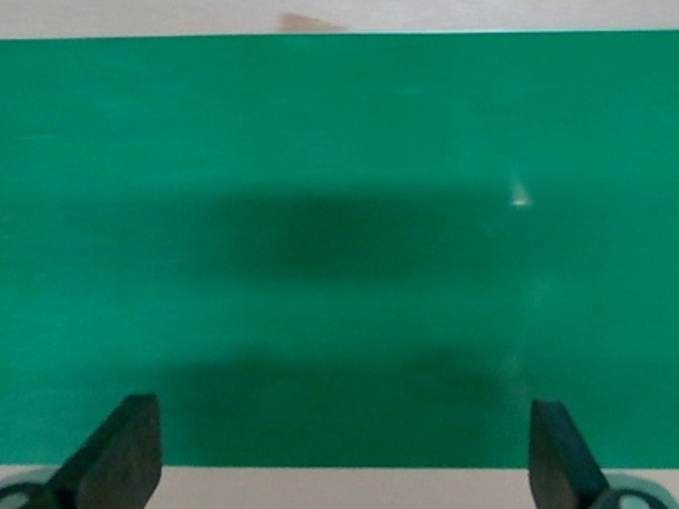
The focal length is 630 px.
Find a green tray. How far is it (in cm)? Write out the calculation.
Pixel: (353, 247)
Edge pixels: (388, 36), (388, 465)
Size in pixels = 465 - 36 = 429 px
True size ≈ 14.5 cm
Depth = focal length × true size / size in pixels = 630 × 14.5 / 429 = 21.3 cm
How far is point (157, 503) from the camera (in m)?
0.30
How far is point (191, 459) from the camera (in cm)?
21.9
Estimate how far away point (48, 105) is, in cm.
20.5
